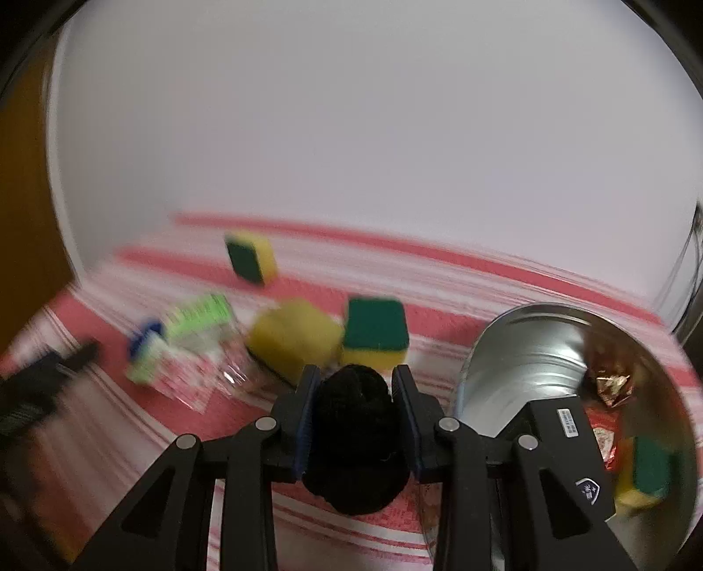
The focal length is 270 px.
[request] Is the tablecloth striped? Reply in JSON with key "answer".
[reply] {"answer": "yes"}
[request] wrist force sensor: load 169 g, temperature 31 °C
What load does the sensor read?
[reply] 169 g
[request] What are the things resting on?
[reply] A red and white striped cloth
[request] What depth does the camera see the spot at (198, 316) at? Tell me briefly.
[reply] Roughly 22.1 centimetres from the viewpoint.
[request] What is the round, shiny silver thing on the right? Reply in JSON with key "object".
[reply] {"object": "metal bowl"}
